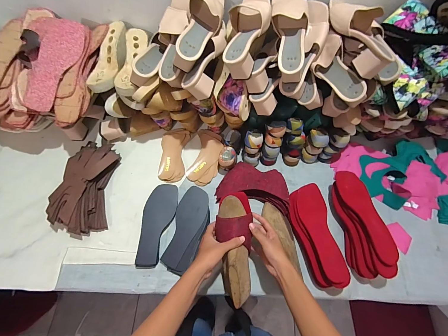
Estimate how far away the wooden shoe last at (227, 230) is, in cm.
53.1
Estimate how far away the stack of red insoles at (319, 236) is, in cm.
60.2
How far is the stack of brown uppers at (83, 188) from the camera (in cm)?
64.4
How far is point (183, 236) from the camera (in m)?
0.611
